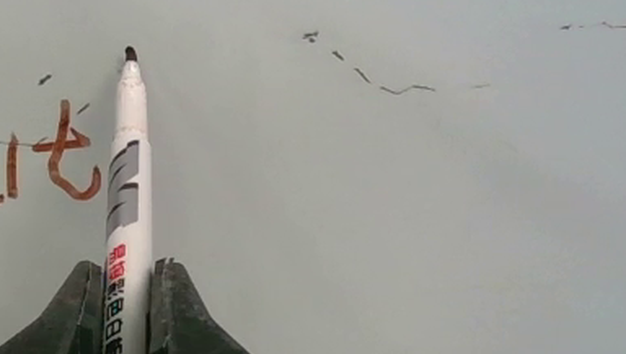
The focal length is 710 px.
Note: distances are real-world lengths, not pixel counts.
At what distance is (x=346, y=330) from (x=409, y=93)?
8.8cm

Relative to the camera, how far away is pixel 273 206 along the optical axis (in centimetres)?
22.7

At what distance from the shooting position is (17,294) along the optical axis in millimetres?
223

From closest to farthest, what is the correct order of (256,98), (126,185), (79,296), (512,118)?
(79,296), (126,185), (256,98), (512,118)

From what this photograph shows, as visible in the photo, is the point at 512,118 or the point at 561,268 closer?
the point at 512,118

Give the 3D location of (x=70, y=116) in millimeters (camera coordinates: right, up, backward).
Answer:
(-71, 18, -200)

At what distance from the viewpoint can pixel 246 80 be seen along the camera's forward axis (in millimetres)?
206

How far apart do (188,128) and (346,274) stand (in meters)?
0.076

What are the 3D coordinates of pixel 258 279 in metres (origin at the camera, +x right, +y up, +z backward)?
(-0.019, -0.034, -0.238)

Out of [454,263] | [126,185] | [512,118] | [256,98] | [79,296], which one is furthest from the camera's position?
[454,263]

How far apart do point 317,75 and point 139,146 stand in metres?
0.068

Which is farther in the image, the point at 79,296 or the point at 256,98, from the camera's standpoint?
the point at 256,98

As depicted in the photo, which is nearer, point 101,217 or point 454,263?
point 101,217

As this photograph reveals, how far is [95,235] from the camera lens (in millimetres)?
219

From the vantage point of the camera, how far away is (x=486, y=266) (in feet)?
0.833

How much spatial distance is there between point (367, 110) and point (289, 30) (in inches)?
1.37

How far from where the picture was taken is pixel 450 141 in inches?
9.01

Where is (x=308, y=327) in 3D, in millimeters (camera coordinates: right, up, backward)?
(-2, -53, -251)

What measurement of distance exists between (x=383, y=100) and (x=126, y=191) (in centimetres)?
9.4

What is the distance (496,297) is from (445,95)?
81mm

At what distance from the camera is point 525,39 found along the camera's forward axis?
21.9 cm

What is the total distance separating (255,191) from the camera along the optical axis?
0.732 feet

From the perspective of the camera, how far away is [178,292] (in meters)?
0.117
